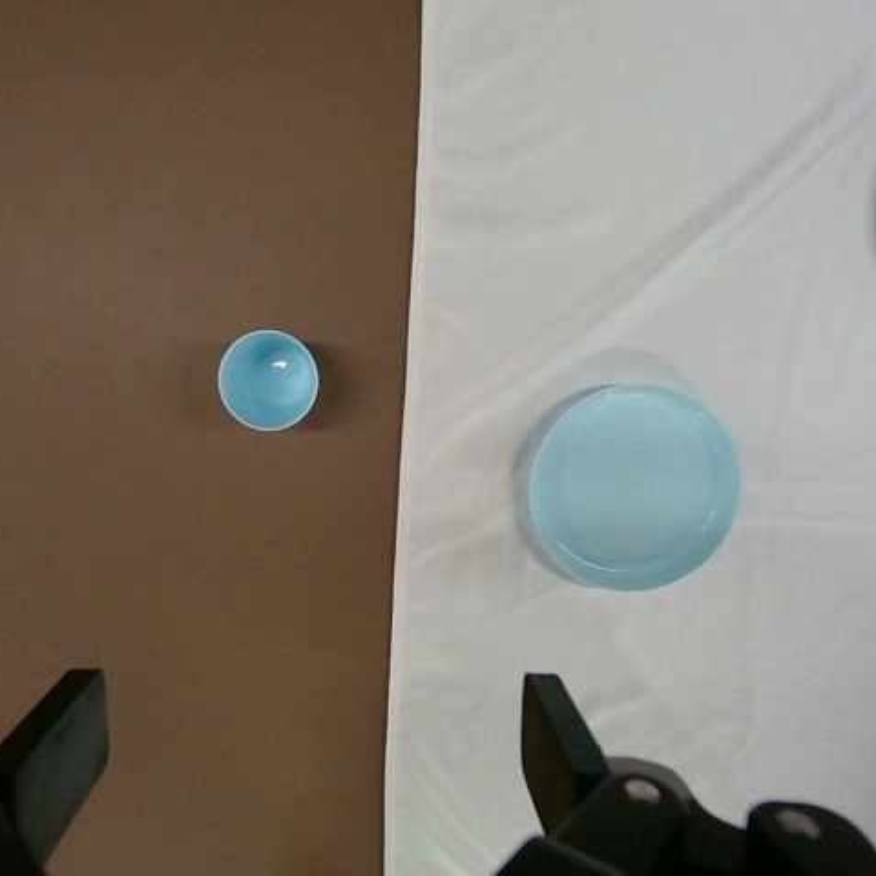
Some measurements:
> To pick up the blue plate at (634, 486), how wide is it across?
About 19.1 centimetres.
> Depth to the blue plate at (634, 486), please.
Estimated at 62.8 centimetres.
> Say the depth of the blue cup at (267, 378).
Close to 61.9 centimetres.
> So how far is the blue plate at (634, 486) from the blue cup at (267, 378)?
About 33.9 centimetres.
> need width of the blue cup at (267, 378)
Something like 8.7 centimetres.
